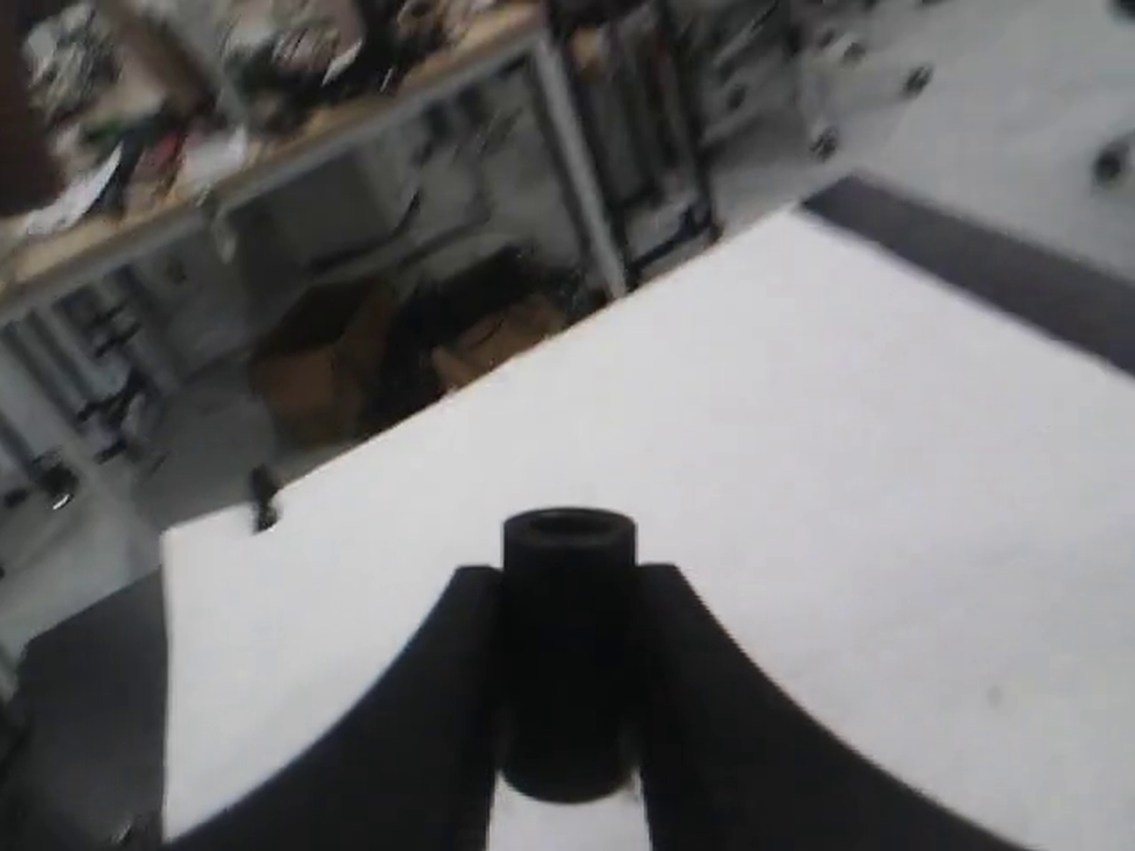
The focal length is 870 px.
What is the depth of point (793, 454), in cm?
55.2
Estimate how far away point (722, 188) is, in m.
2.527
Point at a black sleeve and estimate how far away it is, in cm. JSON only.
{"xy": [568, 555], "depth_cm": 10.3}
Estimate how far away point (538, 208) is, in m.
2.811
